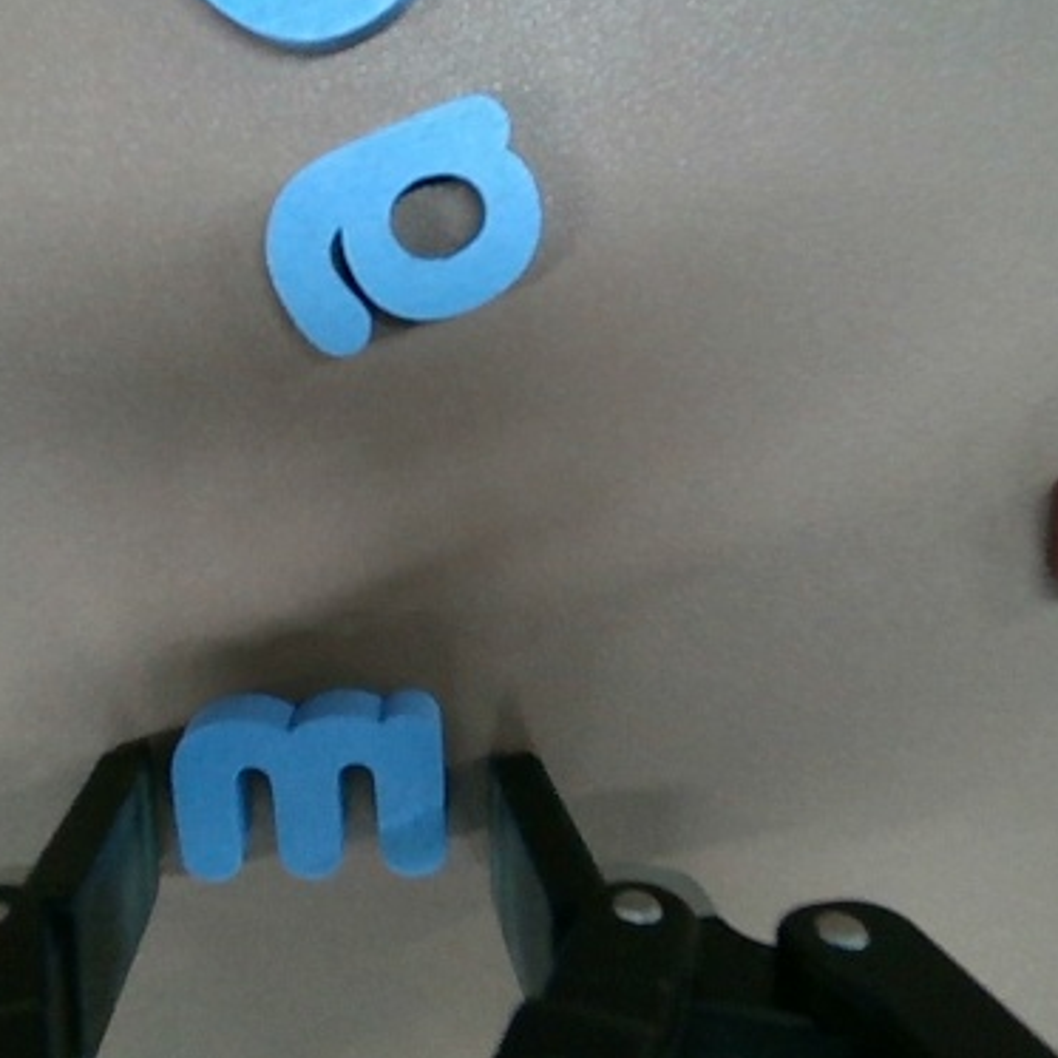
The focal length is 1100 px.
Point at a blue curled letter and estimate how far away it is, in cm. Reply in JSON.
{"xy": [336, 211], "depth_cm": 12.8}
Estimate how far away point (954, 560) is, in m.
0.140
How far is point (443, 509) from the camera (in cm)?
14.2
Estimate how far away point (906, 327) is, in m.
0.135
